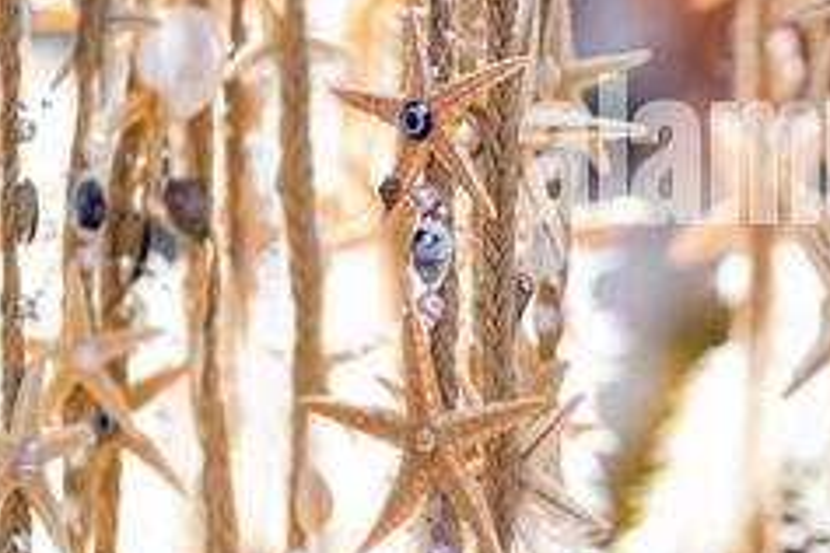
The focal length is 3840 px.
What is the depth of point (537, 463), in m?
0.71
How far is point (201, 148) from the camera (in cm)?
75.9
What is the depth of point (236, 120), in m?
0.78
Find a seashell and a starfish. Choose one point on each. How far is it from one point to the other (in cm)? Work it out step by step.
Seashell: pixel (183, 61), depth: about 74.0 cm
Starfish: pixel (432, 446), depth: about 68.6 cm
Gap in the image plane: about 8.8 cm
Depth gap = 74.0 - 68.6 = 5.4 cm
Straight-line distance = sqrt(gap in the image plane^2 + depth gap^2) = sqrt(8.8^2 + 5.4^2) = 10.3 cm
